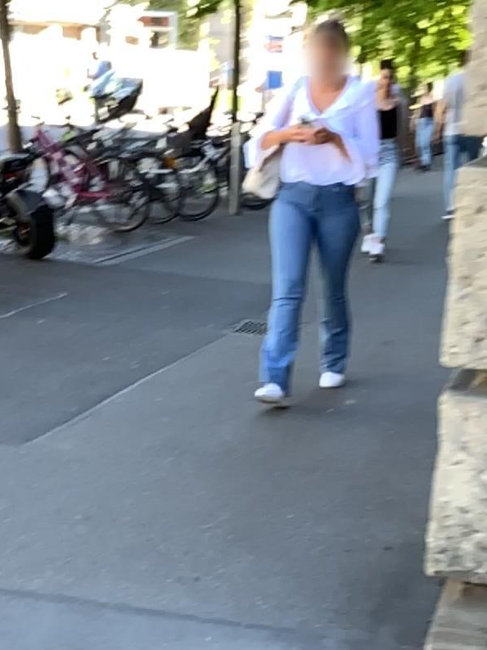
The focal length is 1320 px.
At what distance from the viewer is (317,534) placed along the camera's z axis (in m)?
4.14

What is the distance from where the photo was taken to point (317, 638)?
3.37 metres

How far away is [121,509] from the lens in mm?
4310

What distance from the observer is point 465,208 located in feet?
9.53

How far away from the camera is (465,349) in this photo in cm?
295

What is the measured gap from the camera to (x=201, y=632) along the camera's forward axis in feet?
11.1
